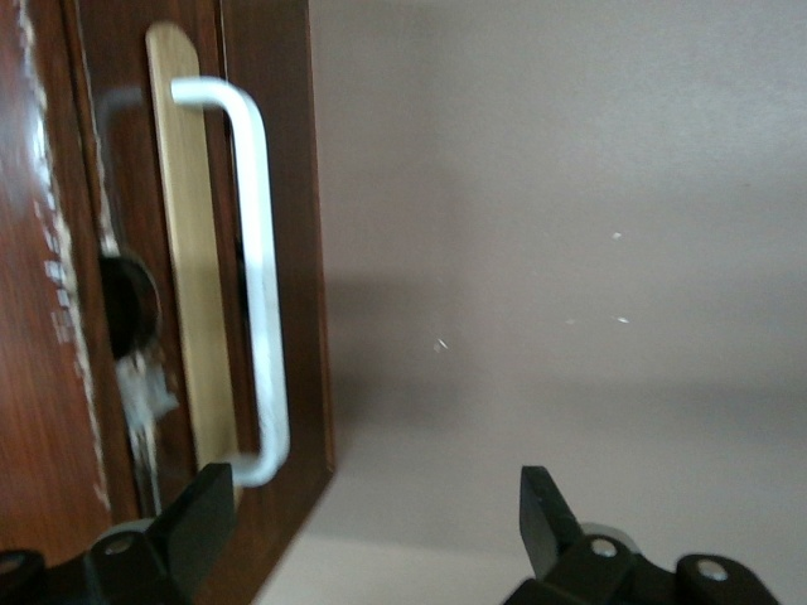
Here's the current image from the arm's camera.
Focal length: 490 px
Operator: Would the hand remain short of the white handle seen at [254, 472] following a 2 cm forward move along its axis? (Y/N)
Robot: Y
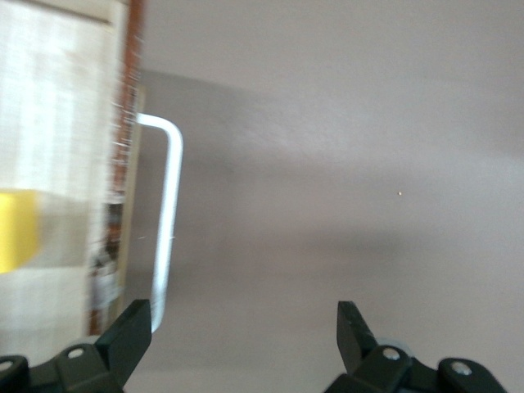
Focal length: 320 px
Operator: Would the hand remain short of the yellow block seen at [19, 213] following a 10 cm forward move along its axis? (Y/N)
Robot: Y
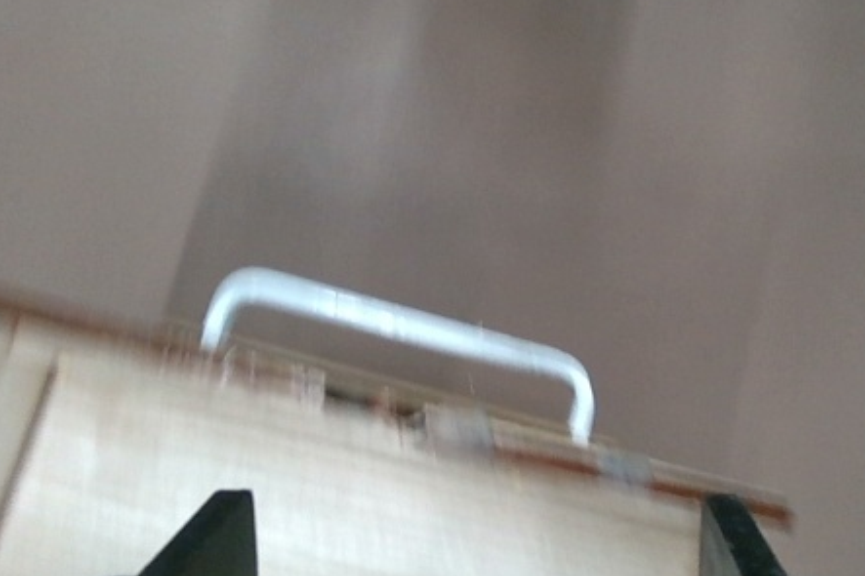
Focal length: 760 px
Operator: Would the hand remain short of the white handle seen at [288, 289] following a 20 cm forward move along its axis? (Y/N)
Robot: Y
